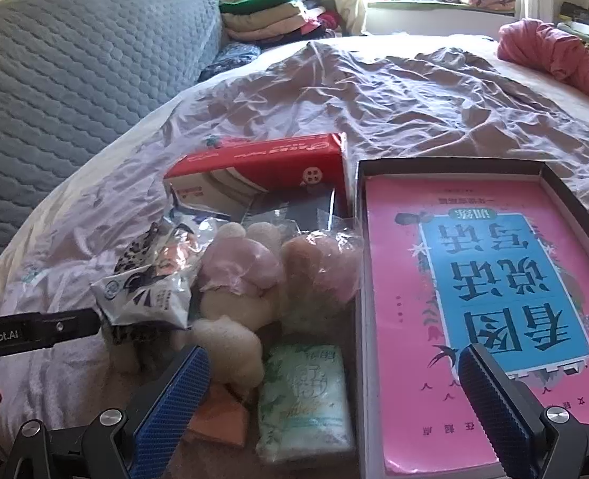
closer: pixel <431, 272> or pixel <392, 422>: pixel <392, 422>
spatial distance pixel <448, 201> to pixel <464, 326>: 0.148 m
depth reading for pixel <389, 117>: 0.519 m
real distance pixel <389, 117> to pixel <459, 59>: 0.378 m
